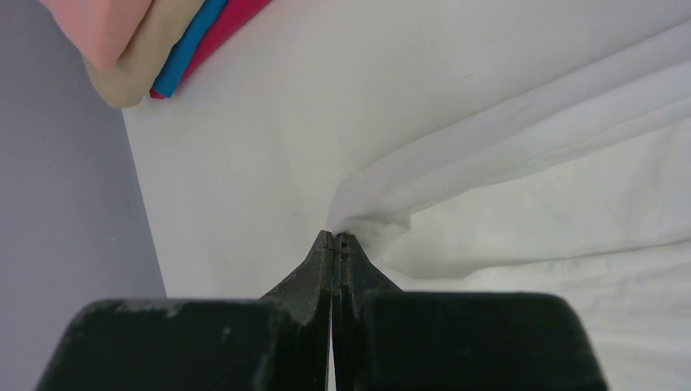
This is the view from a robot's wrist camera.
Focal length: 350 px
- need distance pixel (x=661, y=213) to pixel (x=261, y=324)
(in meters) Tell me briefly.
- Taking depth into account, pixel (x=661, y=213) and pixel (x=261, y=324) are 0.263 m apart.
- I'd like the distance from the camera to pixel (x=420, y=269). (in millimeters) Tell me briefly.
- Looking through the camera, pixel (x=420, y=269) is about 264 mm away.
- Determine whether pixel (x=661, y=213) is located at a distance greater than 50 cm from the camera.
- No
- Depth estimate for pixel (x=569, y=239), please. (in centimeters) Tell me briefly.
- Measured from the camera, pixel (x=569, y=239) is 22.6 cm away.
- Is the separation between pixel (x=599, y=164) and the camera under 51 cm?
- Yes
